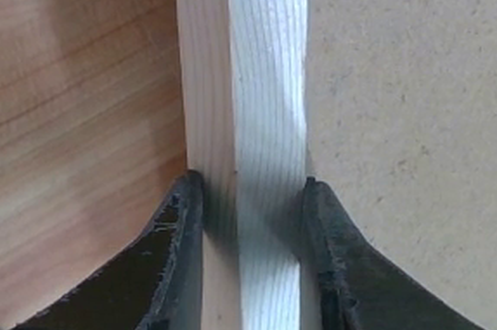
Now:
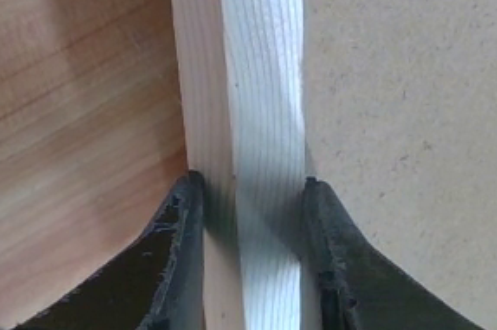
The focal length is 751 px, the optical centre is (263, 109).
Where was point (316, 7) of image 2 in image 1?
[327, 8]
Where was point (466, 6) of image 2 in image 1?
[471, 8]
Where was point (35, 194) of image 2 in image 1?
[55, 187]
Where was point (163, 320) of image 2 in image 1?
on the gripper
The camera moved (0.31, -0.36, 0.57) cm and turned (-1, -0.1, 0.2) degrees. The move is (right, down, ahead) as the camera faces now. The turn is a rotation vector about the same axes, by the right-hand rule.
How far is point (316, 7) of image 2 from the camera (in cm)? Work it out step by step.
In image 1: (327, 8)
Lens distortion: small
Without the rotation = (327, 8) rotated by (1, 0.1, -0.2) degrees = (328, -6)
Shift in y = -6 − 7 = -13 px
Pixels from centre = -6 − 109 = -115 px
Depth = (focal length × move down − pixels from centre × move ahead) / shift = (751 × (-0.36) − (-115) × 0.57) / (-13) = (-270.36 − (-65.55)) / (-13) = -204.81 / (-13) = 15.8 cm
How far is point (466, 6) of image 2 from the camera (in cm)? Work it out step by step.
In image 1: (471, 8)
Lens distortion: small
Without the rotation = (471, 8) rotated by (1, 0.1, -0.2) degrees = (473, -6)
Shift in y = -6 − 6 = -12 px
Pixels from centre = -6 − 109 = -115 px
Depth = (focal length × move down − pixels from centre × move ahead) / shift = (751 × (-0.36) − (-115) × 0.57) / (-12) = (-270.36 − (-65.55)) / (-12) = -204.81 / (-12) = 17.1 cm
